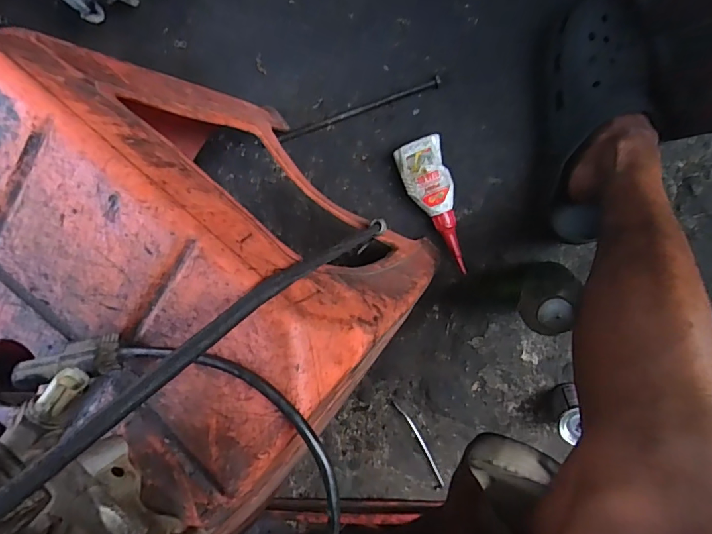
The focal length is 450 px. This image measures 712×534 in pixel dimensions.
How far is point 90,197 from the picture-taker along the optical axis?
0.216m

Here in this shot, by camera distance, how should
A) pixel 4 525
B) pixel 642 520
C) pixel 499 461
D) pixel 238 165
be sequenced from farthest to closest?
1. pixel 238 165
2. pixel 499 461
3. pixel 642 520
4. pixel 4 525

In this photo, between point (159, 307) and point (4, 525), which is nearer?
point (4, 525)

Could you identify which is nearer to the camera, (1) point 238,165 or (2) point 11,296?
(2) point 11,296

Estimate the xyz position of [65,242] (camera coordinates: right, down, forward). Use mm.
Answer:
(-141, -12, 224)

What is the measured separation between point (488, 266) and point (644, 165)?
0.747 feet

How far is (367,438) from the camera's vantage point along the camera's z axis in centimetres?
67.9

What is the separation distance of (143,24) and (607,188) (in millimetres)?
699

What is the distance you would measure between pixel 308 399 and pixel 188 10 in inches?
26.62

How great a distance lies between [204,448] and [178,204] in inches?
4.64

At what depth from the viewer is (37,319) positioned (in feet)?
0.795

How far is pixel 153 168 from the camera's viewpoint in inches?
8.94

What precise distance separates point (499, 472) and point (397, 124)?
1.472 feet

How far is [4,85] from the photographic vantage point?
21.6 cm

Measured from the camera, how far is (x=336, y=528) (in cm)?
19.9

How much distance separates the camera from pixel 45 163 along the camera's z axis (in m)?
0.219

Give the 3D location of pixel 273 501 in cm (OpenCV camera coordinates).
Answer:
(-12.3, 35.3, 68.4)

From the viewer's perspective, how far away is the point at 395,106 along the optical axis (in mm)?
622

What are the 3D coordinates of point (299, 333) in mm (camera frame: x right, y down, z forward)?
(-25, 30, 205)

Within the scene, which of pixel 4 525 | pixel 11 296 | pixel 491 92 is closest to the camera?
pixel 4 525

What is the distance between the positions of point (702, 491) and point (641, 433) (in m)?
0.041

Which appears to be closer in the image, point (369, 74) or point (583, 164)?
point (583, 164)

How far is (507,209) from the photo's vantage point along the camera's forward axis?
0.601 metres
